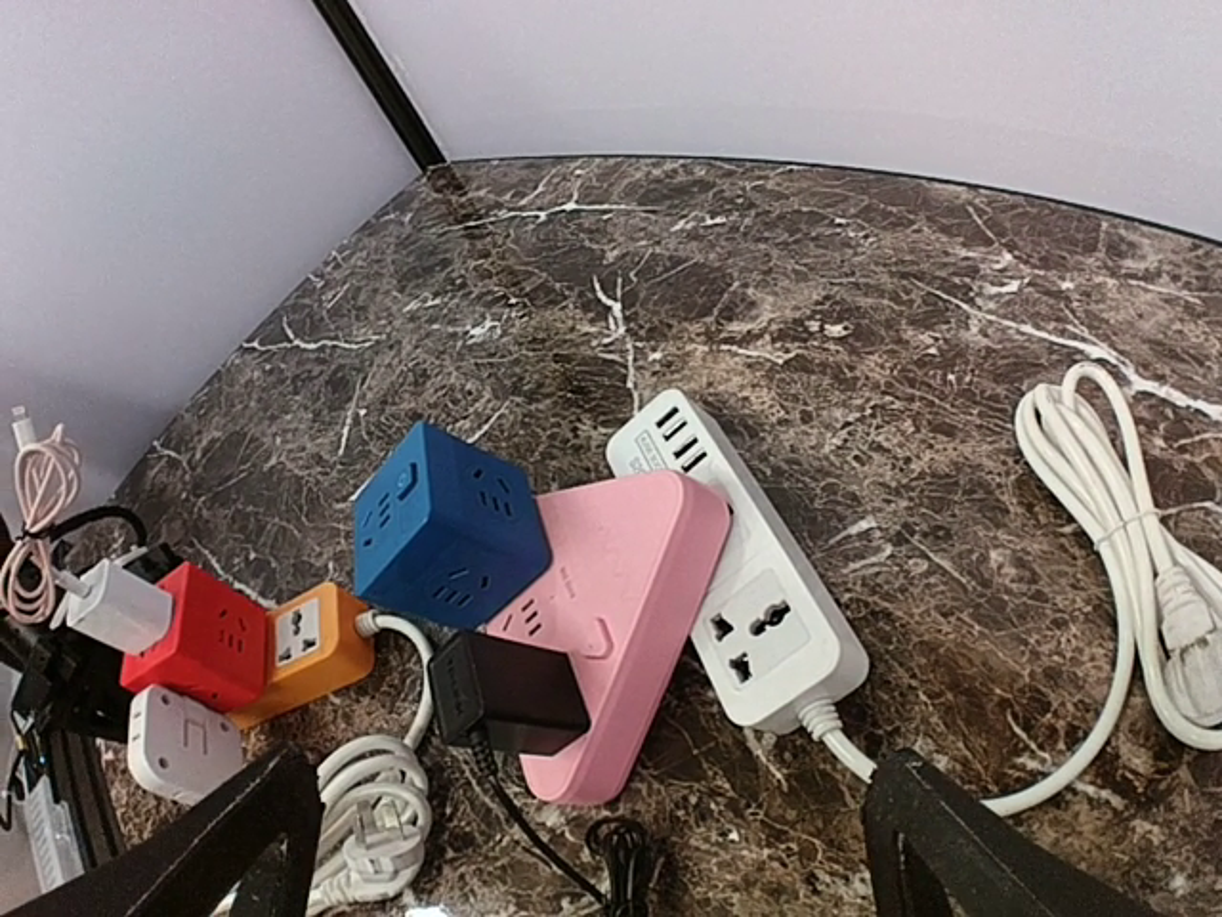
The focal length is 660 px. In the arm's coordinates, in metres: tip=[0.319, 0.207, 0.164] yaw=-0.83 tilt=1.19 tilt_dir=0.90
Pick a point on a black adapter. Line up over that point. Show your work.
Black adapter: at (510, 692)
Going straight down, the gripper lands at: (756, 861)
Offset right in the picture ≈ -0.064 m
Offset up in the picture ≈ 0.054 m
Picture right, in the arm's axes = (cos(yaw), sin(yaw)) = (cos(-0.83), sin(-0.83)) = (0.675, -0.738)
Picture up, in the arm's axes = (-sin(yaw), cos(yaw)) = (0.738, 0.675)
Move = offset right × picture right + offset up × picture up = -0.064 × (0.675, -0.738) + 0.054 × (0.738, 0.675) = (-0.003, 0.084) m
Target = tip + move = (0.319, 0.207) + (-0.003, 0.084) = (0.316, 0.291) m
Distance to move = √((-0.003)² + 0.084²) = 0.084 m
Lined up before the move (within 0.02 m)? 0.084 ≥ 0.02, so no
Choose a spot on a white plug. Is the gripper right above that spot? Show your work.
White plug: at (184, 749)
Going straight down, the gripper lands at: (756, 861)
Offset right in the picture ≈ -0.257 m
Offset up in the picture ≈ 0.040 m
Picture right, in the arm's axes = (cos(yaw), sin(yaw)) = (cos(-0.83), sin(-0.83)) = (0.675, -0.738)
Picture up, in the arm's axes = (-sin(yaw), cos(yaw)) = (0.738, 0.675)
Move = offset right × picture right + offset up × picture up = -0.257 × (0.675, -0.738) + 0.040 × (0.738, 0.675) = (-0.144, 0.217) m
Target = tip + move = (0.319, 0.207) + (-0.144, 0.217) = (0.175, 0.424) m
Distance to move = √((-0.144)² + 0.217²) = 0.260 m
Lined up (within 0.02 m)? 0.260 ≥ 0.02, so no
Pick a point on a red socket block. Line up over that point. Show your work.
Red socket block: at (210, 658)
Going straight down, the gripper lands at: (756, 861)
Offset right in the picture ≈ -0.242 m
Offset up in the picture ≈ 0.086 m
Picture right, in the arm's axes = (cos(yaw), sin(yaw)) = (cos(-0.83), sin(-0.83)) = (0.675, -0.738)
Picture up, in the arm's axes = (-sin(yaw), cos(yaw)) = (0.738, 0.675)
Move = offset right × picture right + offset up × picture up = -0.242 × (0.675, -0.738) + 0.086 × (0.738, 0.675) = (-0.100, 0.237) m
Target = tip + move = (0.319, 0.207) + (-0.100, 0.237) = (0.219, 0.444) m
Distance to move = √((-0.100)² + 0.237²) = 0.257 m
Lined up before the move (within 0.02 m)? 0.257 ≥ 0.02, so no
